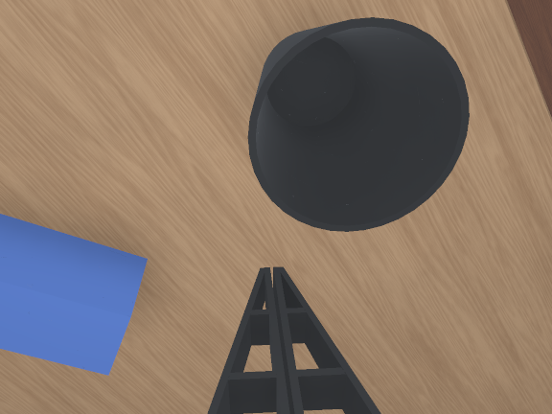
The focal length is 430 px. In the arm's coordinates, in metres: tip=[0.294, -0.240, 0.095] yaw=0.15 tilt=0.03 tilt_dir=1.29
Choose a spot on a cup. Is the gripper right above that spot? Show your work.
Cup: pixel (356, 123)
Going straight down, the gripper lands at: (250, 148)
Gap right in the image ~ 0.060 m
Gap up in the image ~ 0.022 m
Image right, in the arm's axes = (cos(yaw), sin(yaw)) = (cos(0.15), sin(0.15)) = (0.989, 0.149)
Image up, in the arm's axes = (-sin(yaw), cos(yaw)) = (-0.149, 0.989)
Move = gap right * image right + gap up * image up = 0.060 * (0.989, 0.149) + 0.022 * (-0.149, 0.989) = (0.056, 0.031) m
Target = tip + move = (0.294, -0.240) + (0.056, 0.031) = (0.350, -0.209) m
Length of the move = sqrt(0.056**2 + 0.031**2) = 0.064 m
Lined up (within 0.02 m)? 0.064 >= 0.02, so no
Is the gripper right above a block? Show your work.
Block: pixel (36, 291)
Going straight down, the gripper lands at: (250, 148)
Gap right in the image ~ -0.126 m
Gap up in the image ~ -0.058 m
Image right, in the arm's axes = (cos(yaw), sin(yaw)) = (cos(0.15), sin(0.15)) = (0.989, 0.149)
Image up, in the arm's axes = (-sin(yaw), cos(yaw)) = (-0.149, 0.989)
Move = gap right * image right + gap up * image up = -0.126 * (0.989, 0.149) + (-0.058) * (-0.149, 0.989) = (-0.116, -0.076) m
Target = tip + move = (0.294, -0.240) + (-0.116, -0.076) = (0.178, -0.316) m
Length of the move = sqrt((-0.116)**2 + (-0.076)**2) = 0.139 m
Lined up (within 0.02 m)? 0.139 >= 0.02, so no
